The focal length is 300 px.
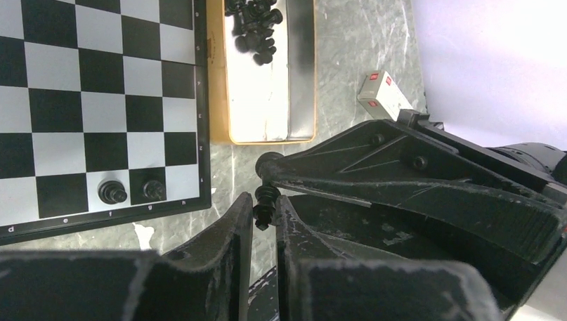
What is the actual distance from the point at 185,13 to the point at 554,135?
66.9cm

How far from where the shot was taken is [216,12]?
278 millimetres

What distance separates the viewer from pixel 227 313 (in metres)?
0.063

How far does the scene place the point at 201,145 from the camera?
0.299m

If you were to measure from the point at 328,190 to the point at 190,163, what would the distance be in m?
0.184

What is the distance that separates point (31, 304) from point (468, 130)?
2.548 feet

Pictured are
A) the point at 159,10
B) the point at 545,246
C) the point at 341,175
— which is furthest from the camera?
the point at 159,10

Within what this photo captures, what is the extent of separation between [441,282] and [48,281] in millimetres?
43

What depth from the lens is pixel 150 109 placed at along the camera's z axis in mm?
265

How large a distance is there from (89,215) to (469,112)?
2.321 feet

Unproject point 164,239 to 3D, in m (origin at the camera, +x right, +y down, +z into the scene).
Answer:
(-0.118, 0.079, 0.296)

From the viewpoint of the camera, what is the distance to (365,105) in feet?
1.625

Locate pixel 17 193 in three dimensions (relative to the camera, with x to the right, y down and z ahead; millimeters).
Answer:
(-188, 23, 208)

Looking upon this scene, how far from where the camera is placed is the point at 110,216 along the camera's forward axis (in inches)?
9.80

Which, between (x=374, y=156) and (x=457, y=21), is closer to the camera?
(x=374, y=156)

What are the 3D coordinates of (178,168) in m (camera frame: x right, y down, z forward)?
(-0.100, 0.008, 0.285)

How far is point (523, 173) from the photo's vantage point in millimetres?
134

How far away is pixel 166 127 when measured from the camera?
0.901ft

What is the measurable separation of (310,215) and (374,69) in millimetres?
421

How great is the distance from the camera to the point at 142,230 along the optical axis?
0.926ft

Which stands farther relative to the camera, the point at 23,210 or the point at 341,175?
the point at 23,210

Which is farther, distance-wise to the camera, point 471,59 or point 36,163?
point 471,59

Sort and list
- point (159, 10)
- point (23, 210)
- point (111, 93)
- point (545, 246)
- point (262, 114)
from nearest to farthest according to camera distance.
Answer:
point (545, 246) < point (23, 210) < point (111, 93) < point (159, 10) < point (262, 114)
